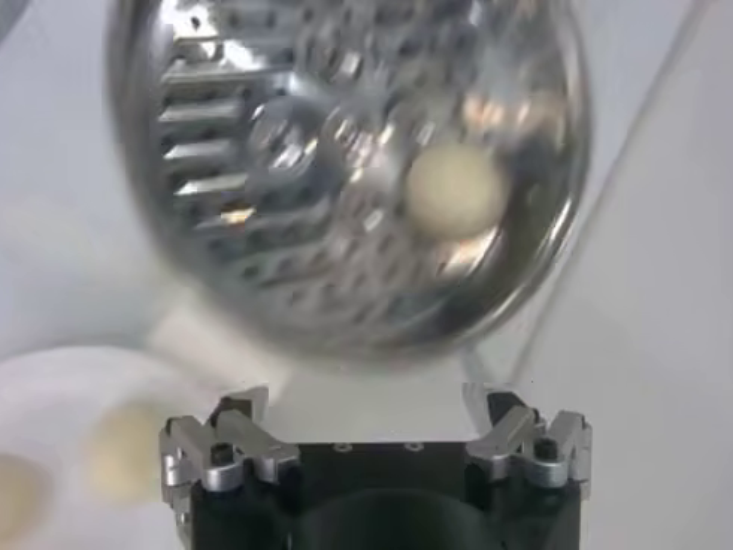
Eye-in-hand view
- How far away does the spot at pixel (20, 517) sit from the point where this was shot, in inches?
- About 15.5 inches.
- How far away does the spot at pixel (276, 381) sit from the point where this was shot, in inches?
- About 18.8 inches.
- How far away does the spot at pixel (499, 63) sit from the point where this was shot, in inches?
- About 13.7 inches.
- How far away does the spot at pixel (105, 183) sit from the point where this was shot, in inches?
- About 16.2 inches.
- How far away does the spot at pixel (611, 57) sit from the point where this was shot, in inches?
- About 24.9 inches.
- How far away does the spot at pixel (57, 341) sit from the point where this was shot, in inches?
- About 15.8 inches.
